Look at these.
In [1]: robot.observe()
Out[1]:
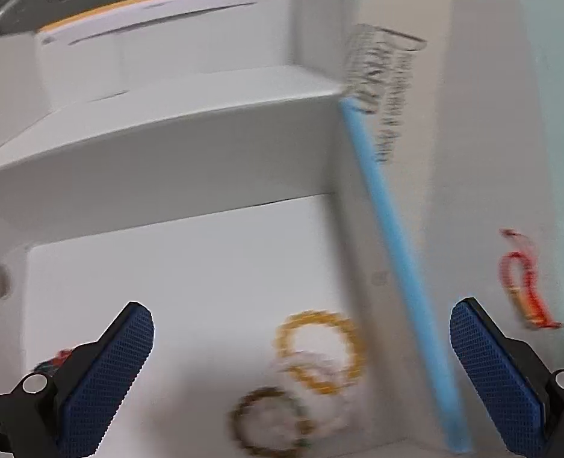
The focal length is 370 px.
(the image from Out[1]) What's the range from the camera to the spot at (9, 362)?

Estimated at 0.262 m.

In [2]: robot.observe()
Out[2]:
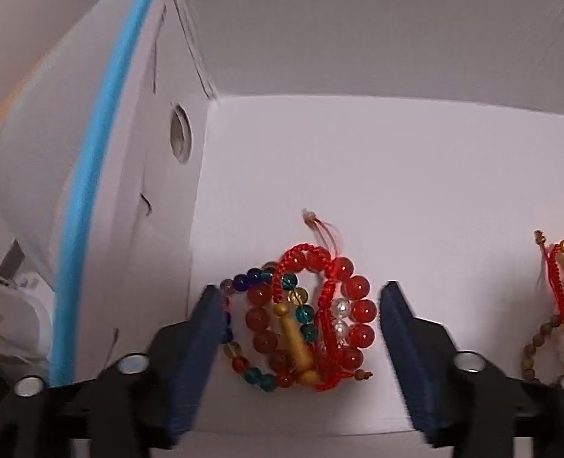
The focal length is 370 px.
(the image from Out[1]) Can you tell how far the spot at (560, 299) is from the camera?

Roughly 0.272 m from the viewpoint.

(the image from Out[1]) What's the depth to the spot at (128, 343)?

The camera is 0.097 m from the spot at (128, 343).

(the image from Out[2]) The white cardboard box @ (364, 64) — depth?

That's 0.221 m.

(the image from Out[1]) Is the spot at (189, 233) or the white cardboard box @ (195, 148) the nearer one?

The nearer one is the white cardboard box @ (195, 148).

